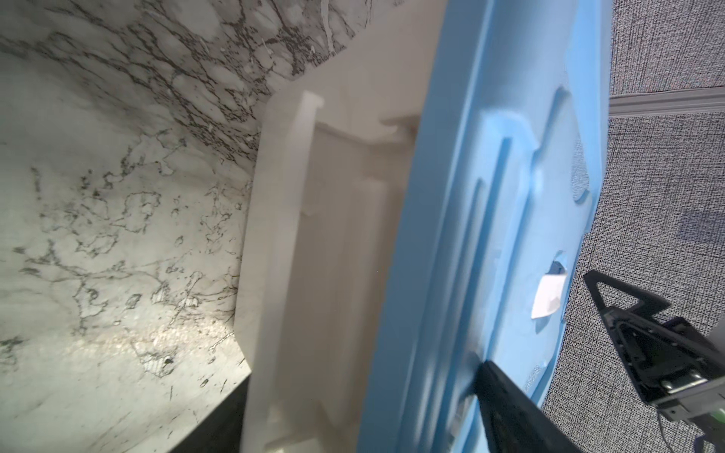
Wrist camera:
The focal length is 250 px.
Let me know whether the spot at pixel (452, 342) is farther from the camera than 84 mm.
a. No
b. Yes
a.
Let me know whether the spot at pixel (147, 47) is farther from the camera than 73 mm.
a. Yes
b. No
a.
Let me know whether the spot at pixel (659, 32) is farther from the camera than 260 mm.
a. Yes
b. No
a.
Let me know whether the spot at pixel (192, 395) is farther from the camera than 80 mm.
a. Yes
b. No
a.
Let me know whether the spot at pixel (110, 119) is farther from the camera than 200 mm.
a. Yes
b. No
b.
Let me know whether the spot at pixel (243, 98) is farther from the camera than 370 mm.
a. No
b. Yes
a.
